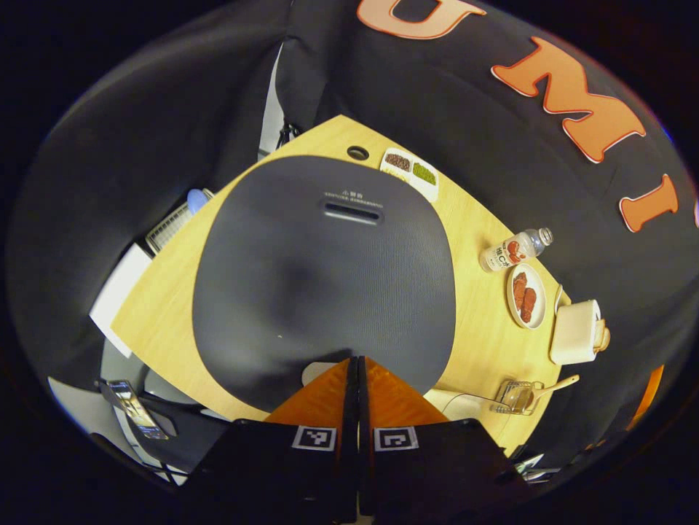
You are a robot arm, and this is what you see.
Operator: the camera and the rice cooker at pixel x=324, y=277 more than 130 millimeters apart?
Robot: yes
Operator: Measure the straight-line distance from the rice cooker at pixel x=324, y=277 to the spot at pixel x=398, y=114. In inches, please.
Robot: 25
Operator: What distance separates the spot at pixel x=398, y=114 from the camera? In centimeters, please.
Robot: 52
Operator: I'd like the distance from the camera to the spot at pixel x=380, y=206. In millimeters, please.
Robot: 200
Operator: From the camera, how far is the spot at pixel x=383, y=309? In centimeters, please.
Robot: 17
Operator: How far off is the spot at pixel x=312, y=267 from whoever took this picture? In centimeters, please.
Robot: 16
